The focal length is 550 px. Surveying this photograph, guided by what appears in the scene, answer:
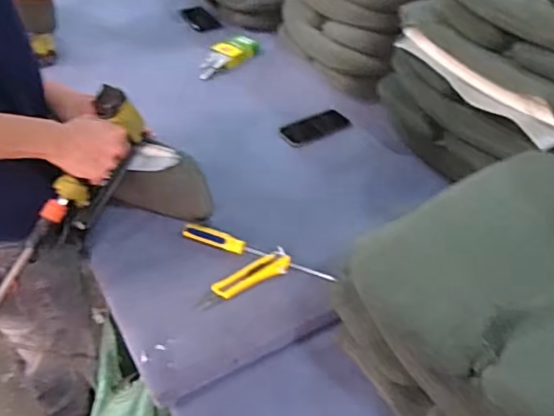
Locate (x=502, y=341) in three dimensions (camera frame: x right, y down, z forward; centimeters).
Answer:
(26.0, 15.4, 63.5)

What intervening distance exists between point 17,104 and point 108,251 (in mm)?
316

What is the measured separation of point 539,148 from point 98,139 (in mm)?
694

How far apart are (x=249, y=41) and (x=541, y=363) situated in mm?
1216

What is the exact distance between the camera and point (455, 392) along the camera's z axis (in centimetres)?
64.8

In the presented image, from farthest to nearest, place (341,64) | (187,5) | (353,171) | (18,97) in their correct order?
1. (187,5)
2. (341,64)
3. (353,171)
4. (18,97)

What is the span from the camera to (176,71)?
1537 millimetres

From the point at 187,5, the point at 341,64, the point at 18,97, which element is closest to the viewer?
the point at 18,97

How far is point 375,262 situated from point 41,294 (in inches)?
22.29

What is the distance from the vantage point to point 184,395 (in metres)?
0.848

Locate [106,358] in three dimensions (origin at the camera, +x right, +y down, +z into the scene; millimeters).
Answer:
(-342, 302, 1101)

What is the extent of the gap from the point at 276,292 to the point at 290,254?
77 millimetres

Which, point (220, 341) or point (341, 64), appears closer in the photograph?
point (220, 341)

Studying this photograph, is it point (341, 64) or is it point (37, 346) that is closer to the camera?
point (37, 346)

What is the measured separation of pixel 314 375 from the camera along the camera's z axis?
0.881 m

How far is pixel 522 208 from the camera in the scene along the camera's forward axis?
81.3 cm

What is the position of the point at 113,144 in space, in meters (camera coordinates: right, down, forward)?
(-0.240, -0.093, 0.805)

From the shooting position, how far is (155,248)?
978 mm

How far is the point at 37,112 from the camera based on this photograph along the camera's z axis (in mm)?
807

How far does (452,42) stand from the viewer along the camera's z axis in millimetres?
1015

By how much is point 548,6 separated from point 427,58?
0.239m

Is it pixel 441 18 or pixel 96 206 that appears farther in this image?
pixel 441 18

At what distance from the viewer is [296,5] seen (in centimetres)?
146.6
